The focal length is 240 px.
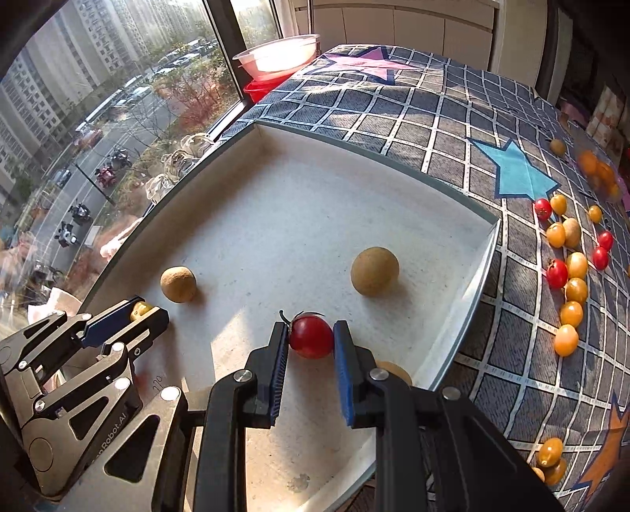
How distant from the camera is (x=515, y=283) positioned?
12.4 cm

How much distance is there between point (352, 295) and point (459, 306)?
6.3 centimetres

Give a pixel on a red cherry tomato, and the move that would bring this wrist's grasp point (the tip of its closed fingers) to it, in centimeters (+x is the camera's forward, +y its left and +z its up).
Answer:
(310,337), offset (-1.9, 0.0, 0.5)

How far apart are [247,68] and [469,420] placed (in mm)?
1172

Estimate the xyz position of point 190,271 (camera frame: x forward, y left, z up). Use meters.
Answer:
(0.143, 0.076, -0.002)

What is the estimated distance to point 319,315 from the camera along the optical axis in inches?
5.31

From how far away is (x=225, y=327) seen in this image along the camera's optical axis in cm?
13.8

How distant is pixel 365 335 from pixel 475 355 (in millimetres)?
70

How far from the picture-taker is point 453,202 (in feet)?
0.413

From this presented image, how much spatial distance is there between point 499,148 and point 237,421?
1.032ft

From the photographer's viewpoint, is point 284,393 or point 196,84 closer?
point 284,393

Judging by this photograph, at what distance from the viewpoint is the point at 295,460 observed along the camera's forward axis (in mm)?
100

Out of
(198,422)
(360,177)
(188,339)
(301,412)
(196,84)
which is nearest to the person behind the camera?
(198,422)

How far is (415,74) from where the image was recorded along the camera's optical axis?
27.4 centimetres

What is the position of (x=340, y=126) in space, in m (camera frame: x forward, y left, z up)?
(0.217, -0.032, 0.147)

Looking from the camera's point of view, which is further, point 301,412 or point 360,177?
point 360,177

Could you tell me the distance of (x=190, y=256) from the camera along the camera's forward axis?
0.166m

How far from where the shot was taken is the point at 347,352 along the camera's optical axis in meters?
0.089
